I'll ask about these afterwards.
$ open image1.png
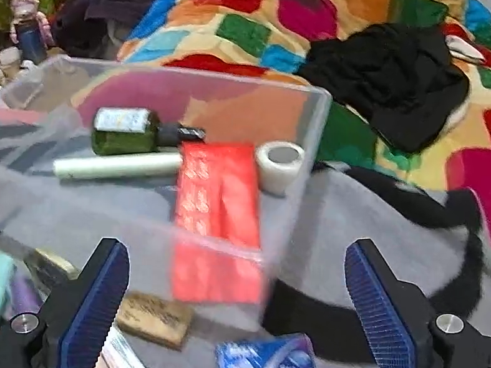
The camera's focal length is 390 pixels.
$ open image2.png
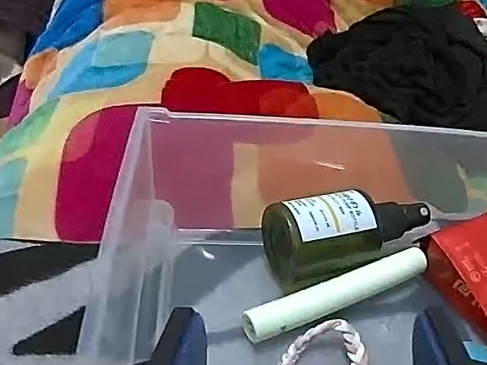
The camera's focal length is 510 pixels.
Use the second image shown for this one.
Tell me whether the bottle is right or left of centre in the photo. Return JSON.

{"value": "right"}

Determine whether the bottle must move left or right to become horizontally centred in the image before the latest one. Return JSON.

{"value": "right"}

